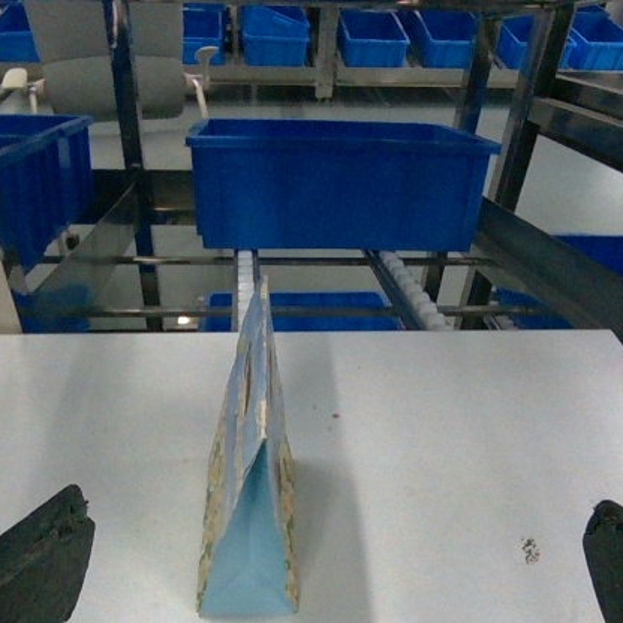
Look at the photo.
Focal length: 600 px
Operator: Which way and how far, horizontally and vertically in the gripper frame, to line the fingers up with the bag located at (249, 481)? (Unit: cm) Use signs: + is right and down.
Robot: -2.8, 10.4
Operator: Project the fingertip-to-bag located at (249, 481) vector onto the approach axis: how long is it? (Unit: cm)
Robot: 12.8
